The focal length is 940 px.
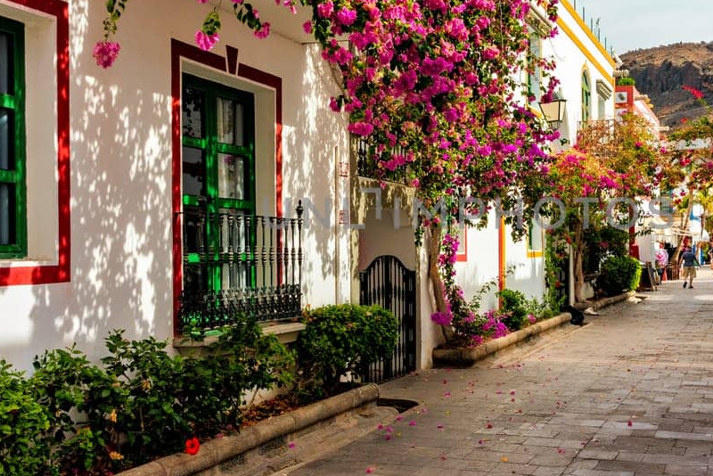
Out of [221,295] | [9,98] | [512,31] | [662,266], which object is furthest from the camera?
[662,266]

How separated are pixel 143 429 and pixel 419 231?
6.40m

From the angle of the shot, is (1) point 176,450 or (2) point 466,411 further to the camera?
(2) point 466,411

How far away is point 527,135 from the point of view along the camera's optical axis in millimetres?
12614

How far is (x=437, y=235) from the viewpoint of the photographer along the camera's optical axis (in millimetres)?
12729

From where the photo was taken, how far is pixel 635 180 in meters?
21.4

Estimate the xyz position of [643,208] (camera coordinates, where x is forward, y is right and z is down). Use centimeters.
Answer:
(2773, 870, -90)

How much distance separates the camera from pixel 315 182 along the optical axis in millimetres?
10040

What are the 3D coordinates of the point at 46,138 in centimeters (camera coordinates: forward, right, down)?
(647, -202, -66)

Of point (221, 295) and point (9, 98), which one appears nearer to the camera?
point (9, 98)

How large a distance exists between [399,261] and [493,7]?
3.88 metres

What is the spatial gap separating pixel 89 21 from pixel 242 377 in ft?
9.15

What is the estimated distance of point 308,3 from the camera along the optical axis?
6.87m

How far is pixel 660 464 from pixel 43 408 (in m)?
4.50

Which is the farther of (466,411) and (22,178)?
(466,411)

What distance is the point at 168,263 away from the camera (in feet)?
25.3

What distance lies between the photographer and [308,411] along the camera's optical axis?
8.36 metres

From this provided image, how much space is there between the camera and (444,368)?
12797 mm

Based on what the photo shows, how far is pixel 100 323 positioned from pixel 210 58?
255 centimetres

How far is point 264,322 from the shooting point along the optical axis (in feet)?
28.1

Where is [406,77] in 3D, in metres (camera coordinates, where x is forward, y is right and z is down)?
(8.74, 0.48, -1.50)

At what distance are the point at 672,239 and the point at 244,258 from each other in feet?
184

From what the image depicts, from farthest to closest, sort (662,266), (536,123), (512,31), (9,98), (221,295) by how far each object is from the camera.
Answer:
(662,266) > (536,123) > (512,31) > (221,295) > (9,98)
